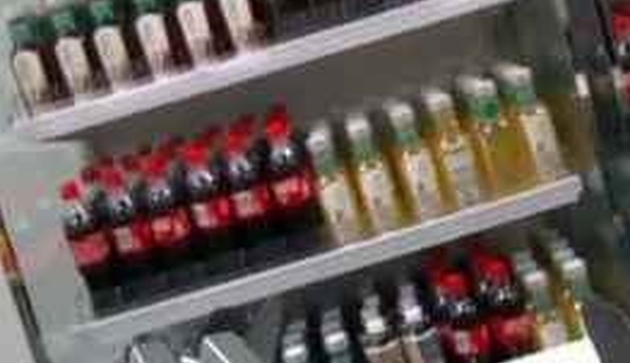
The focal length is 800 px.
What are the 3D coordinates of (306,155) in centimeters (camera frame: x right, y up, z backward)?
(-1.1, 4.7, -137.4)

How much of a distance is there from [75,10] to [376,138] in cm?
55.0

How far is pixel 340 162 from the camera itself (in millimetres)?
1354

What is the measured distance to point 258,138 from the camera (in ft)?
4.511

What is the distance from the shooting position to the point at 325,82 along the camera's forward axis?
161.0 centimetres

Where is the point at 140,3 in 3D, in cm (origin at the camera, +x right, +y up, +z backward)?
(-28.8, 29.8, -133.3)

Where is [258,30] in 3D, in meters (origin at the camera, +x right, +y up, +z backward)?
(-0.093, 0.256, -1.337)

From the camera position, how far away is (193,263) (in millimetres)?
1381

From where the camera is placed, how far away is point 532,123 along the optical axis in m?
1.317

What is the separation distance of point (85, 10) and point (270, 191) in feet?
1.423

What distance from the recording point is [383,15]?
1.285 meters

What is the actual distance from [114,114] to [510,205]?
2.208 ft

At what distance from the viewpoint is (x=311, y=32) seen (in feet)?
4.375

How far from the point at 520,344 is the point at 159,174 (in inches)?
26.77

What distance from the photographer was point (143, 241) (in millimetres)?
1365

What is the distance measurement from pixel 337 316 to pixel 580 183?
50.8 cm

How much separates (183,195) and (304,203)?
20.3cm

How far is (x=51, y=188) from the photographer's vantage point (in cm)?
139.8
